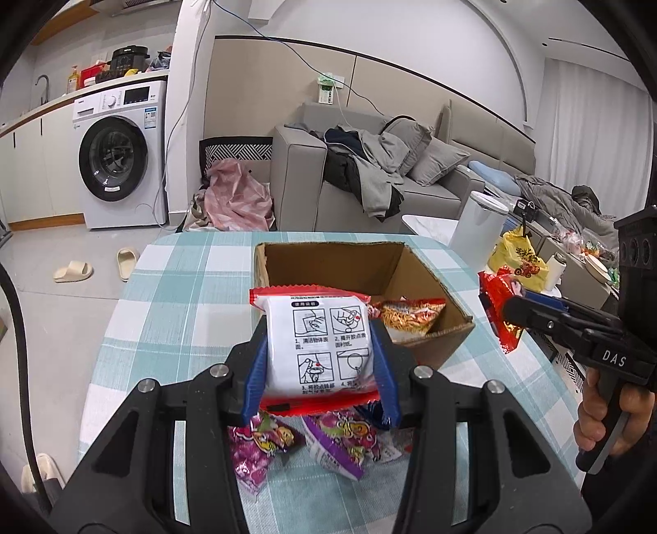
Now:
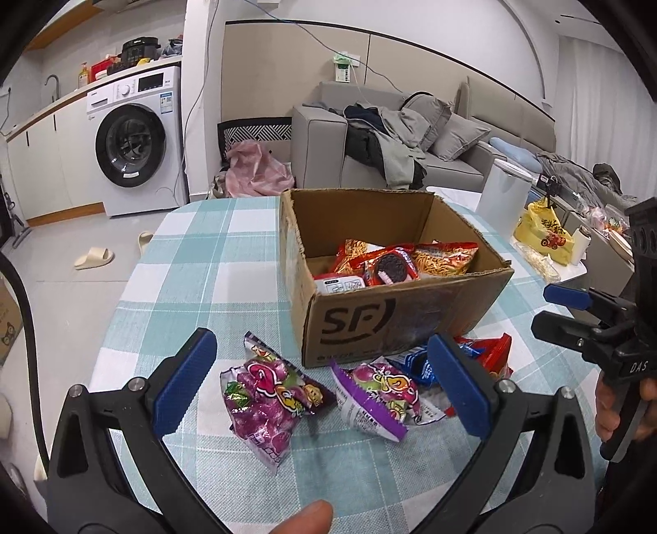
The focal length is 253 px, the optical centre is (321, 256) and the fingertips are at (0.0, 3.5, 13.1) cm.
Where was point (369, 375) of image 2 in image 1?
[333, 422]
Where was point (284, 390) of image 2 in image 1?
[259, 435]
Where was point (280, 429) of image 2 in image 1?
[257, 466]
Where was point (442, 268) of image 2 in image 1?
[407, 324]
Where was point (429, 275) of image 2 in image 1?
[395, 331]
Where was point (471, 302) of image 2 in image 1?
[431, 355]
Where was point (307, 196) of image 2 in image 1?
[280, 250]
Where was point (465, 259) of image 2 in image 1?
[430, 315]
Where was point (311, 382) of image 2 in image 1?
[283, 425]
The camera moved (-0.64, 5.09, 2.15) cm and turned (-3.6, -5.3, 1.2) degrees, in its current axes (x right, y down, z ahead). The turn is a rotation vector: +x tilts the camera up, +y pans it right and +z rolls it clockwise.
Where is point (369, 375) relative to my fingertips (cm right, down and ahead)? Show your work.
In image 1: (333, 422)
Lens distortion: too large to triangulate
Depth ≈ 21.3 cm
Right of the camera ≈ 4.5 cm
Down from the camera ≈ 11.0 cm
From the fingertips = (right, down, depth) - fingertips = (4.5, 11.0, 21.3) - (0.0, 3.5, 13.1) = (4.5, 7.5, 8.2) cm
Would the fingertips close on that exact spot? no
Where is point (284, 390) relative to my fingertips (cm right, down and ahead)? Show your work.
In image 1: (259, 435)
Lens distortion: too large to triangulate
Depth ≈ 19.3 cm
Right of the camera ≈ -3.1 cm
Down from the camera ≈ 11.4 cm
From the fingertips = (right, down, depth) - fingertips = (-3.1, 11.4, 19.3) - (0.0, 3.5, 13.1) = (-3.1, 7.9, 6.2) cm
Would the fingertips close on that exact spot? no
